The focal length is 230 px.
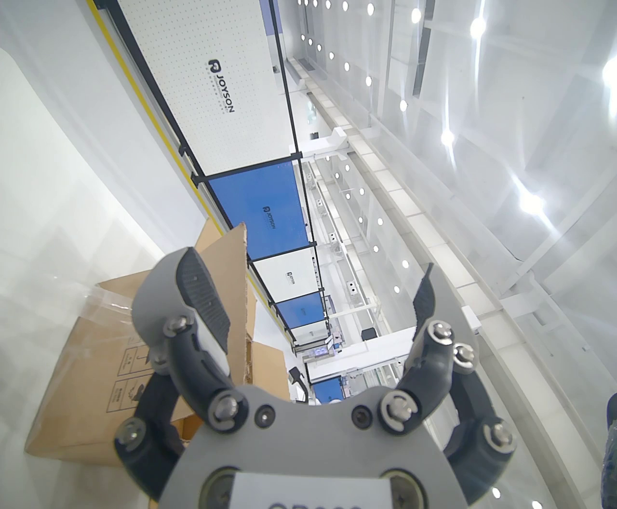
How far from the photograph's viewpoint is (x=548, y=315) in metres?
3.951

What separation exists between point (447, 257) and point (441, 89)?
3.621 metres

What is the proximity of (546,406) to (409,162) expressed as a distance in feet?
19.130

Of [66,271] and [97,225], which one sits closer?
[66,271]

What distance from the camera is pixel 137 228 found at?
19.13 inches

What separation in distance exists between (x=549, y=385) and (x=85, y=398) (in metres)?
6.177

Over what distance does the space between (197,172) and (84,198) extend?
2324 mm

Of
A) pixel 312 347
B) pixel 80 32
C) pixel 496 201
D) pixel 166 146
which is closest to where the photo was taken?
pixel 80 32

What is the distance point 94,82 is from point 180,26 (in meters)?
0.793

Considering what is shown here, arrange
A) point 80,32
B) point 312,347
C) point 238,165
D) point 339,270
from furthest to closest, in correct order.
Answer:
point 339,270 → point 312,347 → point 238,165 → point 80,32

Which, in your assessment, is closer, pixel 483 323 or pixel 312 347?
pixel 483 323

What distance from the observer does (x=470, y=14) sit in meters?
3.569

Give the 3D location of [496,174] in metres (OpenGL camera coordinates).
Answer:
(3.448, 1.504, -4.184)

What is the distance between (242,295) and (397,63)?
23.487ft

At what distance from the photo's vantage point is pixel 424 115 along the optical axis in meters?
5.227

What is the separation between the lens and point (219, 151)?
7.518ft

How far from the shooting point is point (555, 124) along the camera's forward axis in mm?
3087

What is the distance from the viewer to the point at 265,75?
1.918 meters

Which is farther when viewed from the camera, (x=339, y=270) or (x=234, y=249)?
(x=339, y=270)

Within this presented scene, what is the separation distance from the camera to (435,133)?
5145mm

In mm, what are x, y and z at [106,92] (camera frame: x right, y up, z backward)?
(-1319, 1031, -1349)

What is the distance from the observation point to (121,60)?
1.531 metres

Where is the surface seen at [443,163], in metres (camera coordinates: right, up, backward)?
(2.968, 2.085, -5.194)
